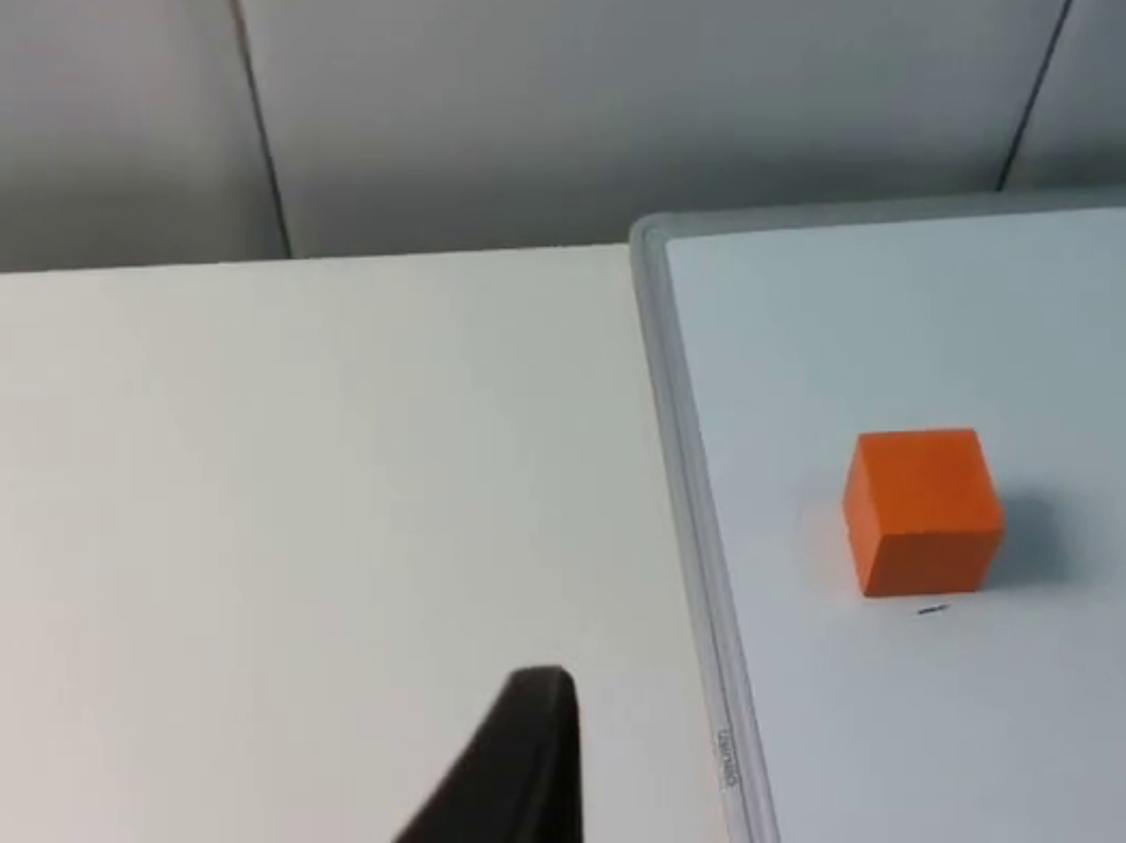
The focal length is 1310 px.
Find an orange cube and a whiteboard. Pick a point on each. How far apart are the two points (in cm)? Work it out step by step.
Orange cube: at (923, 513), depth ≈ 52.1 cm
Whiteboard: at (1067, 721), depth ≈ 52.6 cm
Difference across the image ≈ 10.1 cm
Depth difference = 52.6 − 52.1 = 0.5 cm
Straight-line distance = √(difference across the image² + depth difference²) = √(10.1² + 0.5²) = 10.1 cm
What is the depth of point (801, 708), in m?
0.526
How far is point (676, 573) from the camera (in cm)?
57.1
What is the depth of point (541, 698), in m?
0.105
